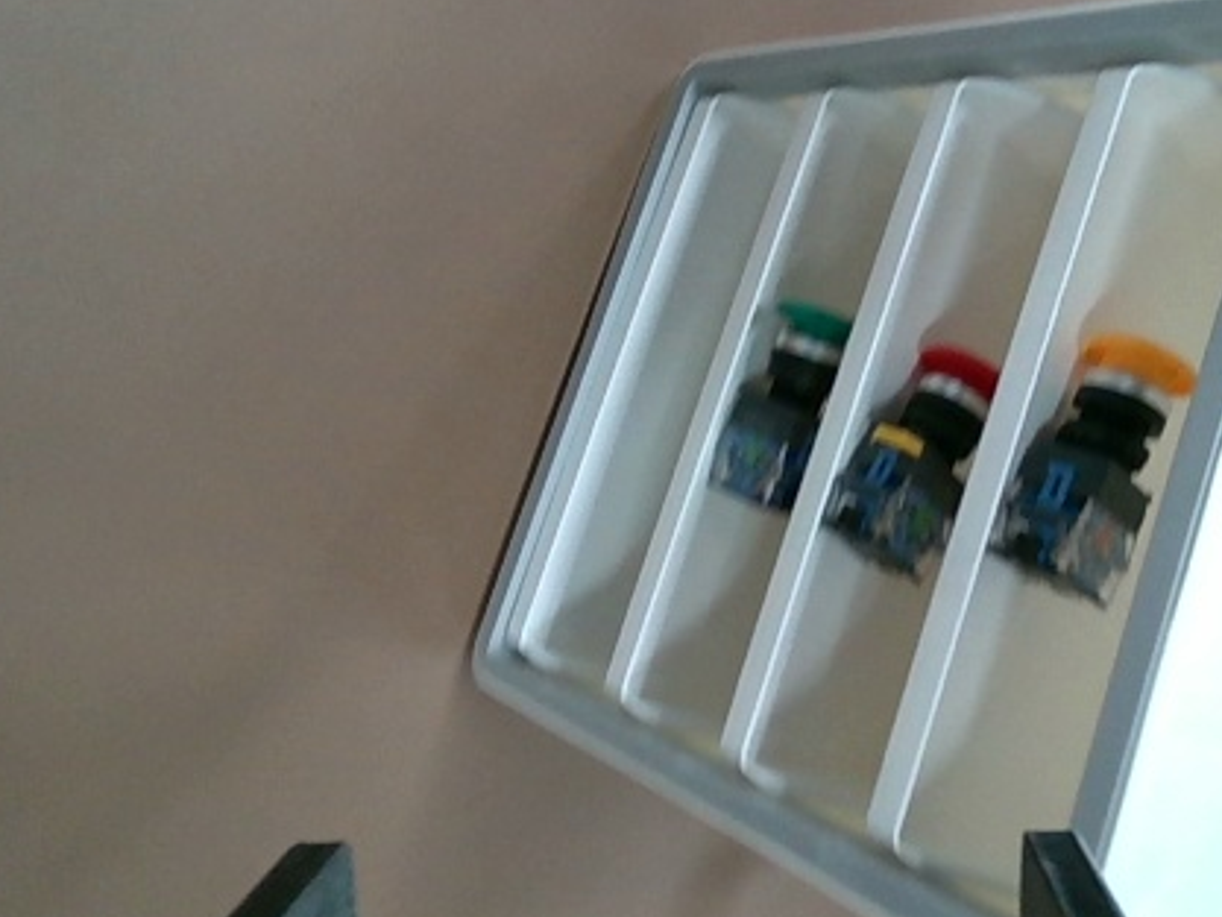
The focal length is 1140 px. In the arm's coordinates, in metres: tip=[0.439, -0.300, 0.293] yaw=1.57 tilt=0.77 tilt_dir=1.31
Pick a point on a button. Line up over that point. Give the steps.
Button: pixel (1100, 467)
Where the gripper would land: (117, 459)
Offset right in the picture ≈ 0.205 m
Offset up in the picture ≈ 0.003 m
Picture right, in the arm's axes = (cos(yaw), sin(yaw)) = (cos(1.57), sin(1.57)) = (0.001, 1.000)
Picture up, in the arm's axes = (-sin(yaw), cos(yaw)) = (-1.000, 0.001)
Move = offset right × picture right + offset up × picture up = 0.205 × (0.001, 1.000) + 0.003 × (-1.000, 0.001) = (-0.003, 0.205) m
Goal = tip + move = (0.439, -0.300) + (-0.003, 0.205) = (0.436, -0.095) m
Length of the move = √((-0.003)² + 0.205²) = 0.205 m
Lined up before the move (within 0.02 m)? 0.205 ≥ 0.02, so no
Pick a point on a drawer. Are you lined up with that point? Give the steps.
Drawer: pixel (1200, 455)
Where the gripper would land: (117, 459)
Offset right in the picture ≈ 0.184 m
Offset up in the picture ≈ 0.019 m
Picture right, in the arm's axes = (cos(yaw), sin(yaw)) = (cos(1.57), sin(1.57)) = (0.001, 1.000)
Picture up, in the arm's axes = (-sin(yaw), cos(yaw)) = (-1.000, 0.001)
Move = offset right × picture right + offset up × picture up = 0.184 × (0.001, 1.000) + 0.019 × (-1.000, 0.001) = (-0.019, 0.184) m
Goal = tip + move = (0.439, -0.300) + (-0.019, 0.184) = (0.420, -0.116) m
Length of the move = √((-0.019)² + 0.184²) = 0.185 m
Lined up (within 0.02 m)? 0.185 ≥ 0.02, so no
